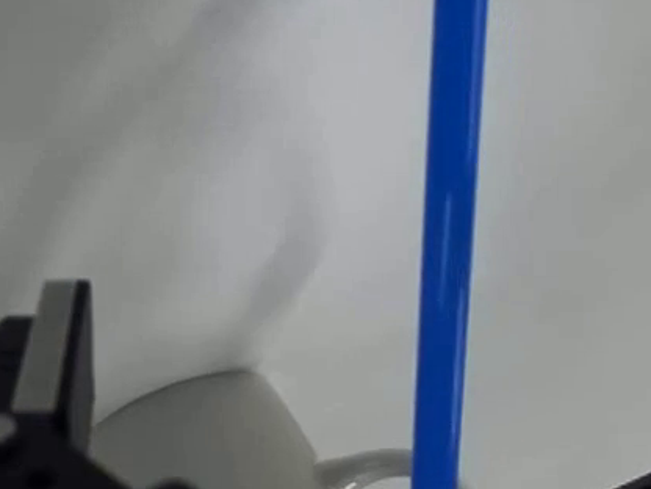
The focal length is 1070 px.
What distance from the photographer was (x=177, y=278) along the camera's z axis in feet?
0.769

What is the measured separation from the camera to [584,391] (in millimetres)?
455

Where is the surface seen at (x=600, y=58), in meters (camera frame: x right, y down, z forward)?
(0.057, -0.039, 0.234)

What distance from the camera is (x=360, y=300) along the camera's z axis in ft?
0.941

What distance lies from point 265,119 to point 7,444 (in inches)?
4.06

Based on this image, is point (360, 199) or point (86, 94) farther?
point (360, 199)

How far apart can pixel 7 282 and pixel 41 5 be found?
2.88 inches

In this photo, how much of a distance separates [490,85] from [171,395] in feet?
0.383

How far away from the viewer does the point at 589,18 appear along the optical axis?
0.219 metres

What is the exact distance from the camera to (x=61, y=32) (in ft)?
0.512

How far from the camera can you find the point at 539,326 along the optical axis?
36.2 cm

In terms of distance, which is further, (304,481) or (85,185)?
(304,481)

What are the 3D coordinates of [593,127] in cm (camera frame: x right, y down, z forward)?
(6.1, -2.7, 25.9)

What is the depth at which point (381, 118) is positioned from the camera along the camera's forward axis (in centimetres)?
21.6

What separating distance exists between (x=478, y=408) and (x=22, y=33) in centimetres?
29.3

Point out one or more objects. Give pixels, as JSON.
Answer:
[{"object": "blue straw", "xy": [457, 96]}]

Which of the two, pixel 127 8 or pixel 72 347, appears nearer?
pixel 72 347

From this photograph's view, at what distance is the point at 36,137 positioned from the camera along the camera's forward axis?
0.569ft
